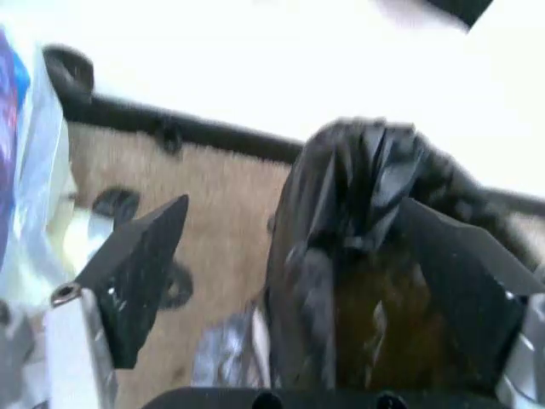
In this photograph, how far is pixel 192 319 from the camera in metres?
0.397

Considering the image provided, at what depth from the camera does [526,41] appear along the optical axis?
419 millimetres

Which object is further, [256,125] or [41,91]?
[256,125]

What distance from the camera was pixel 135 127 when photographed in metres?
0.493

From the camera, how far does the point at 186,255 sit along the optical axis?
43.4cm

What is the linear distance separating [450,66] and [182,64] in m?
0.425

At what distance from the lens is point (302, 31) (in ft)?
1.297

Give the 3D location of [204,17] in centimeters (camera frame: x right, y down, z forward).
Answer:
(-9.0, -19.4, 37.7)

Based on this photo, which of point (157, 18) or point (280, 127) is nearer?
point (157, 18)

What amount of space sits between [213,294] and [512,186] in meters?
0.738

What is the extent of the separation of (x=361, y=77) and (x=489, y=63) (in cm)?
20.3

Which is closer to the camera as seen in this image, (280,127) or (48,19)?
(48,19)

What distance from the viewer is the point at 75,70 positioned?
41.9 centimetres

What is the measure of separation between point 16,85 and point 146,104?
17.7 cm

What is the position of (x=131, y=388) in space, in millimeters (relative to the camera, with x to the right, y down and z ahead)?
(-172, 168, 340)

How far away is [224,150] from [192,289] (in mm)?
217

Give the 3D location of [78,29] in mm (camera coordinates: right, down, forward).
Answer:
(-265, -184, 379)

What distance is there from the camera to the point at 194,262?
0.434 m

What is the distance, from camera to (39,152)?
1.094 feet

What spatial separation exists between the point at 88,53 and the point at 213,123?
199mm

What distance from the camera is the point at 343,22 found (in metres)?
0.389
